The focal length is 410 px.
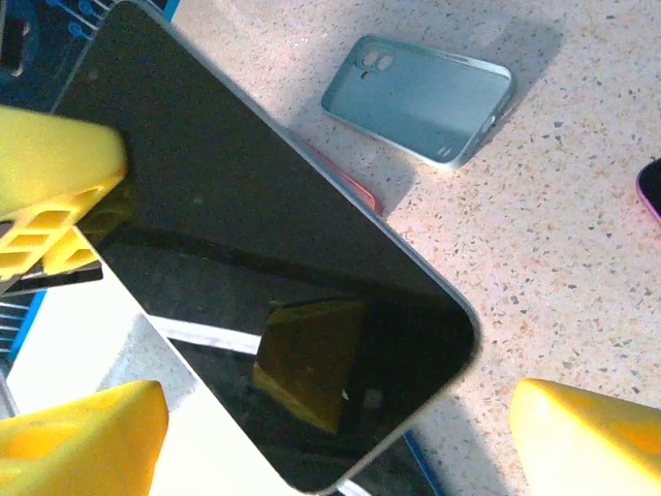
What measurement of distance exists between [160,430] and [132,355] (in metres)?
0.369

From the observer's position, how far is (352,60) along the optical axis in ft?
1.132

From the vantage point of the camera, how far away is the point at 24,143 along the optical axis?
0.110 metres

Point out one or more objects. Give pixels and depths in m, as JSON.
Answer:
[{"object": "phone case", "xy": [418, 97], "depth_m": 0.294}]

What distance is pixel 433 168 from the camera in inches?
10.71

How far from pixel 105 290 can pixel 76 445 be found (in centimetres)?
48.8

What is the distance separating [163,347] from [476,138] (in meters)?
0.330

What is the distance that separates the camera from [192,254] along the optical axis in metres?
0.115

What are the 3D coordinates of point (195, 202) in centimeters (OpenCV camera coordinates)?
(-3.8, -1.4, 11.4)

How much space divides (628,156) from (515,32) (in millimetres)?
117

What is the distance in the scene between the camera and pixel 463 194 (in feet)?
0.833

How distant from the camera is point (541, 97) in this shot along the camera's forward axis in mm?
243

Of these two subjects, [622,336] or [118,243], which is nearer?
[118,243]

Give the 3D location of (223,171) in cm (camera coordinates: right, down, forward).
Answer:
(-3.0, -2.2, 11.0)

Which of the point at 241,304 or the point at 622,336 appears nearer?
the point at 241,304

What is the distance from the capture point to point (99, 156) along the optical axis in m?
0.119

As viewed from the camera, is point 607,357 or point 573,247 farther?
point 573,247

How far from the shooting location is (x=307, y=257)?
4.04 inches
